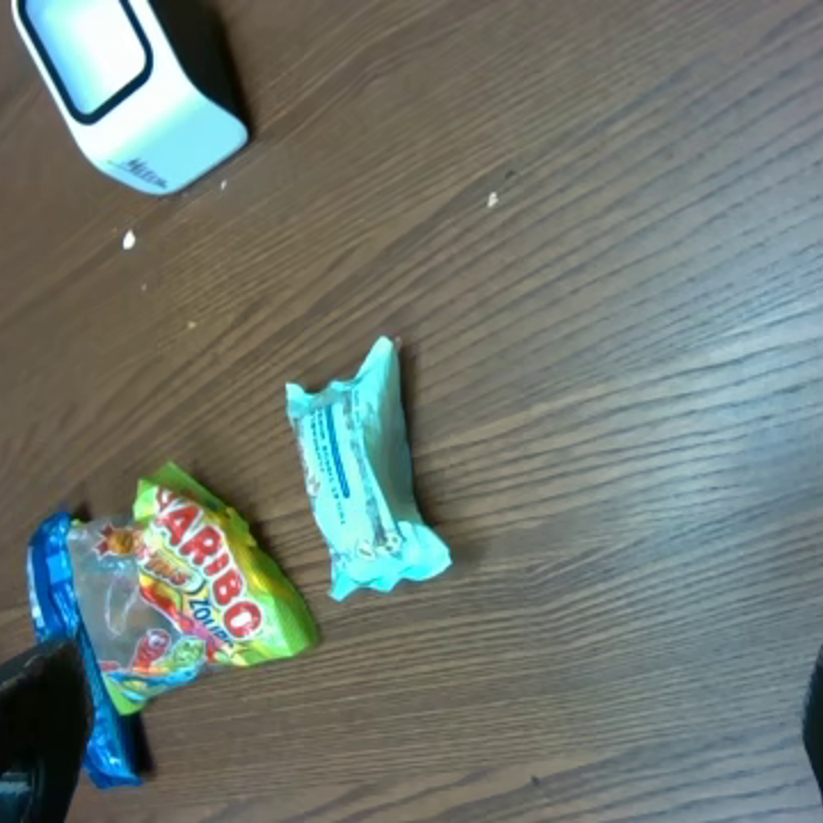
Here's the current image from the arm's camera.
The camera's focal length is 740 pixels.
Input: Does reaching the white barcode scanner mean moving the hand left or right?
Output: left
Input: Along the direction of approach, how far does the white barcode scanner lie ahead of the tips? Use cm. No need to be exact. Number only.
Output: 38
